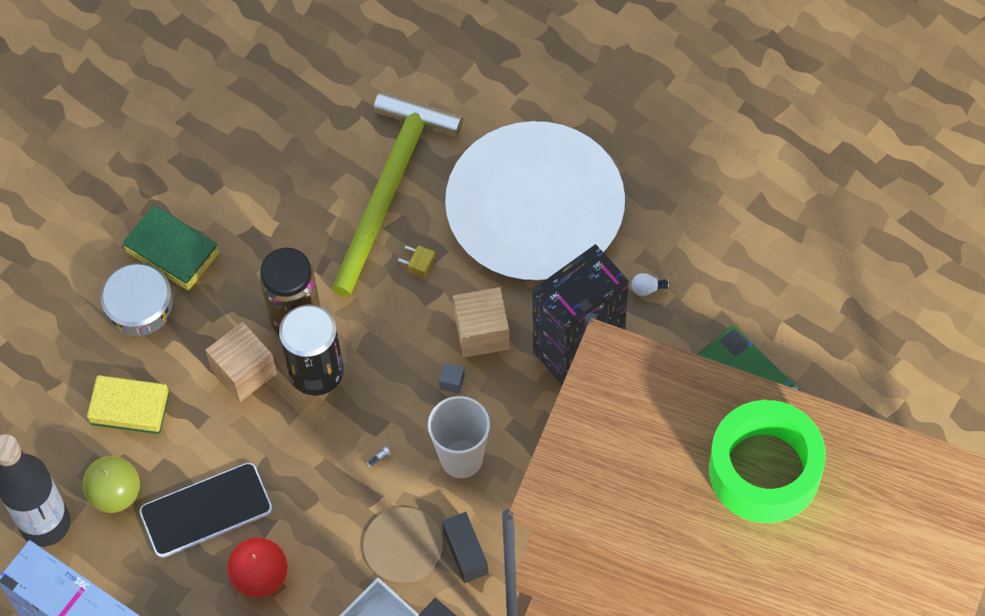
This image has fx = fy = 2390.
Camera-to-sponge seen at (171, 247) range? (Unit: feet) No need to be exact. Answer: 10 ft
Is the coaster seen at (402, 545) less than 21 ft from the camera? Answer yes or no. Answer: yes
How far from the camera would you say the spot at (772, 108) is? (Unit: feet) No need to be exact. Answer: 10 ft
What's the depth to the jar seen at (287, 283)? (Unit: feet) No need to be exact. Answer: 9 ft
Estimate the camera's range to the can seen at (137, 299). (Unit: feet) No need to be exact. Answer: 9 ft
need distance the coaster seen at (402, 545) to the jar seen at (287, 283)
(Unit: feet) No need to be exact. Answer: 1 ft
